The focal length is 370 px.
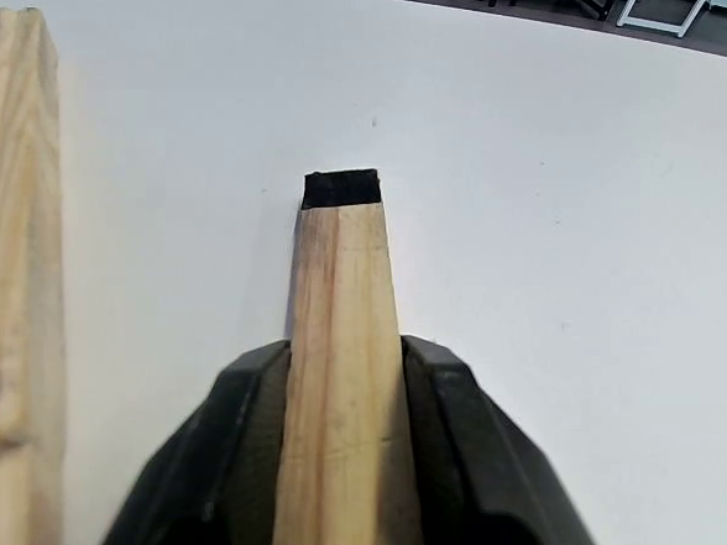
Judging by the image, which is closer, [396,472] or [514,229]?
[396,472]

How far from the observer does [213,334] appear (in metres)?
0.107

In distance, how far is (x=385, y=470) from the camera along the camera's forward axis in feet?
0.247

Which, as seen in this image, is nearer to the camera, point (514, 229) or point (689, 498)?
point (689, 498)

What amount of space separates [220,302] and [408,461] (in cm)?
7.2

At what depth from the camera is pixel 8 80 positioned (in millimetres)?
135

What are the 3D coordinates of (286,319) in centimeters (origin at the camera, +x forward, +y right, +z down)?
(11.4, -2.4, 1.5)

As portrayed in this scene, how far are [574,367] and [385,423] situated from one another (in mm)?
63

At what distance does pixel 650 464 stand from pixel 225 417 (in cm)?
10.4

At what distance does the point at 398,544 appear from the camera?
6.9 cm

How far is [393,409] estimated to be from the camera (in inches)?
3.27

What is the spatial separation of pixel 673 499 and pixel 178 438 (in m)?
0.113

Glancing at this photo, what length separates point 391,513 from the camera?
0.071 metres

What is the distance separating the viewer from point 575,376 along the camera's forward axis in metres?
0.107

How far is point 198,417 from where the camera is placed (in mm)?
66

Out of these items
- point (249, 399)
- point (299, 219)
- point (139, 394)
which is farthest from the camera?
point (299, 219)

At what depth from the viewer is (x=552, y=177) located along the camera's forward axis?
0.163m

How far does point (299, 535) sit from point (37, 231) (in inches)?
4.21

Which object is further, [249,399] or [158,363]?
[158,363]

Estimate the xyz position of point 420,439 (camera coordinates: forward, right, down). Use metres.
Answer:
(0.075, 0.012, 0.034)

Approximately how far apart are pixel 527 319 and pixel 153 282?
0.383 feet

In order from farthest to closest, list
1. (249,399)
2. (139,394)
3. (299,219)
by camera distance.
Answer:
(299,219)
(139,394)
(249,399)

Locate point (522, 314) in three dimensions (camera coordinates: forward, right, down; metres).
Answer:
(0.119, 0.051, 0.014)
